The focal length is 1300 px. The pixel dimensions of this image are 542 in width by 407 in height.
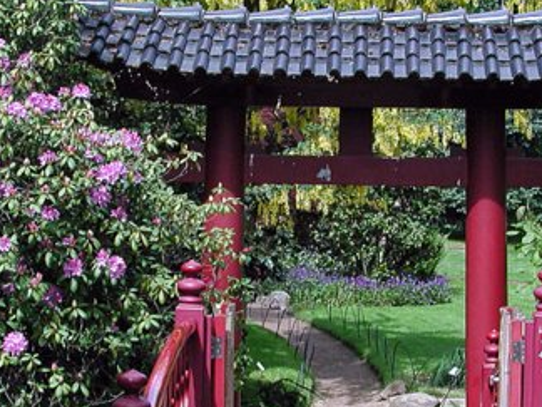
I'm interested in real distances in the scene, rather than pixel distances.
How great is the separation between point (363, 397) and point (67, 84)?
648cm

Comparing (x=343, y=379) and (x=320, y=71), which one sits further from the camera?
(x=343, y=379)

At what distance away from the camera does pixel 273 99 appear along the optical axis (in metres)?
8.13

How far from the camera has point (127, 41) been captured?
7.56 m

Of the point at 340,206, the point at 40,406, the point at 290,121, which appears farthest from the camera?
the point at 340,206

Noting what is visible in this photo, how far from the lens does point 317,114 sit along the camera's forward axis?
504 inches

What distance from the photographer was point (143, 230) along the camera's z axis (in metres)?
6.03

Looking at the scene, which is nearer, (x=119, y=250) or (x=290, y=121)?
(x=119, y=250)

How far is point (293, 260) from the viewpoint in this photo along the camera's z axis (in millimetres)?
20537

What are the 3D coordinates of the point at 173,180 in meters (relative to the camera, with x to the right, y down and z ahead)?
(-0.59, -0.14, 7.95)

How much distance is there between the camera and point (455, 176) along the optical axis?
8.42 metres

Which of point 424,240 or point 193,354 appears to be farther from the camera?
point 424,240

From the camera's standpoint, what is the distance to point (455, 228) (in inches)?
983

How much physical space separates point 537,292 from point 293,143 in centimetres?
823

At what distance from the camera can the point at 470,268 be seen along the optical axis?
820 cm

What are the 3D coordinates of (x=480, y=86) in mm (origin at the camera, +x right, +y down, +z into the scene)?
(1267, -707, 7854)

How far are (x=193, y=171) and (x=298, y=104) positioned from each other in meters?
0.78

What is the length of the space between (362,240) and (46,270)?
14.7 metres

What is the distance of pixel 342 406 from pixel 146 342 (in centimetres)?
643

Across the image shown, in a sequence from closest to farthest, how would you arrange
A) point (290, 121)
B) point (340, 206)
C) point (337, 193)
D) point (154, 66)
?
point (154, 66) → point (290, 121) → point (337, 193) → point (340, 206)

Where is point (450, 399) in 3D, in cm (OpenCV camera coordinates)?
(167, 182, 1196)

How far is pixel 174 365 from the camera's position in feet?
17.6

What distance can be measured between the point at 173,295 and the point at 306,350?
826 centimetres
